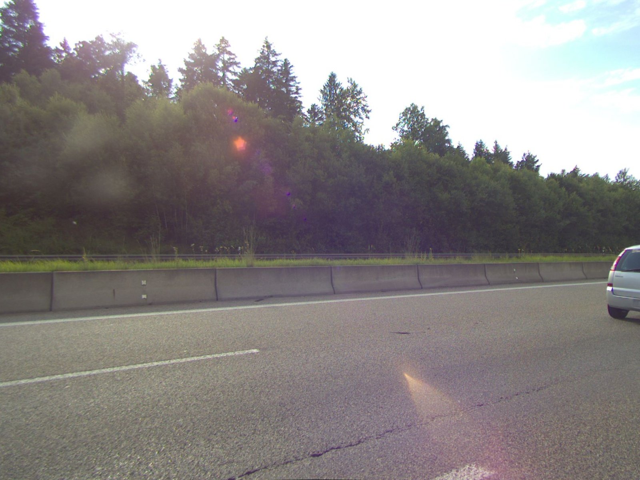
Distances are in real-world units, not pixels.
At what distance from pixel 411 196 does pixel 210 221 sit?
67.3ft

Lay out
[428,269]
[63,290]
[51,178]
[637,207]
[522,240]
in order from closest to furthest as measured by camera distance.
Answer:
[63,290] → [428,269] → [51,178] → [522,240] → [637,207]

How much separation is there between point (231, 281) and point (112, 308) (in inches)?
115

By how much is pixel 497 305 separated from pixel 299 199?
2419 cm

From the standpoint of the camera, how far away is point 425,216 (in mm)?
42579

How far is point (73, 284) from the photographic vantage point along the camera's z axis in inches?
342

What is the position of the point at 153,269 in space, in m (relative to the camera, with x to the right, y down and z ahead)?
(-4.01, 0.69, 9.53)

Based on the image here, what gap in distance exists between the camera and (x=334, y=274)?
12036 mm

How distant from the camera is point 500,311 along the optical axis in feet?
28.3

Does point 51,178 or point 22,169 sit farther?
point 51,178

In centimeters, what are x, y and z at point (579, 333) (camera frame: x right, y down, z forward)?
(451, 156, 681)

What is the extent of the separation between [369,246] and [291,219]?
9.05m

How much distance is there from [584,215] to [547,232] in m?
6.02

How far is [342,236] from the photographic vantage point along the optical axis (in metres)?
38.3

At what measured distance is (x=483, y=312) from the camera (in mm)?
8477

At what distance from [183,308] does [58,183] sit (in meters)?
27.6

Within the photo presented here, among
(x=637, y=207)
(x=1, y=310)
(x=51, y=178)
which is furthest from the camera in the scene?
(x=637, y=207)

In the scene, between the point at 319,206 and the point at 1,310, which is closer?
the point at 1,310

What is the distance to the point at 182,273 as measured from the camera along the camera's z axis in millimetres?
9836

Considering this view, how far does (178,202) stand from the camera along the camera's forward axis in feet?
101

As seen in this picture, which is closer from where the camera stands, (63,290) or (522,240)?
(63,290)

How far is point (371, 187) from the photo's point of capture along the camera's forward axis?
37898mm

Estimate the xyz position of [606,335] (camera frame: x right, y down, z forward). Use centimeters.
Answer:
(529, 168, 721)
